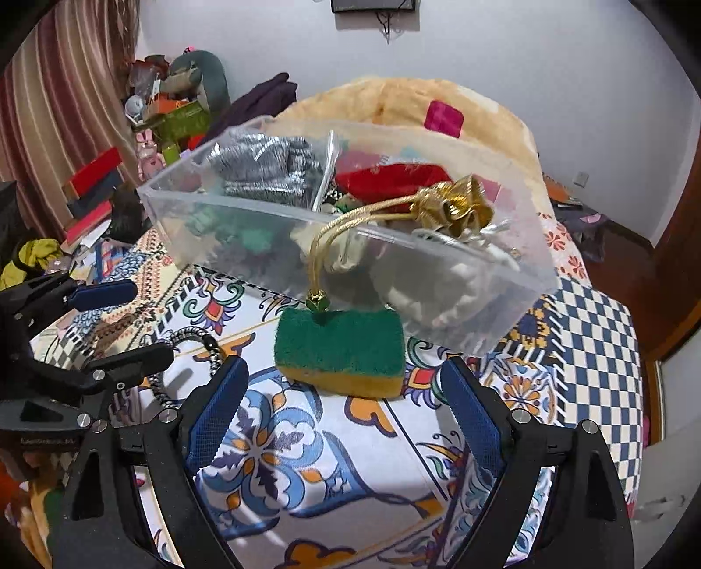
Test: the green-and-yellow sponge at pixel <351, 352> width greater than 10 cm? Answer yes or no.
No.

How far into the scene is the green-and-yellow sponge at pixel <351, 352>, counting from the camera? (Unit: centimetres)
12.4 cm.

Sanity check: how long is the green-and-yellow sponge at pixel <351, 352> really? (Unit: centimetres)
6.1 cm.

